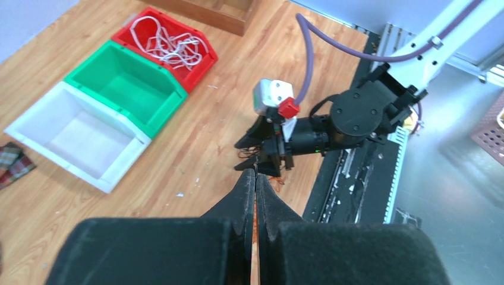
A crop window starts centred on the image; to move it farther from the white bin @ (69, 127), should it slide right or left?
right
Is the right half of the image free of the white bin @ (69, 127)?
yes
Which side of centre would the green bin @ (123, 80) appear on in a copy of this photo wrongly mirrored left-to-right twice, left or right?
left
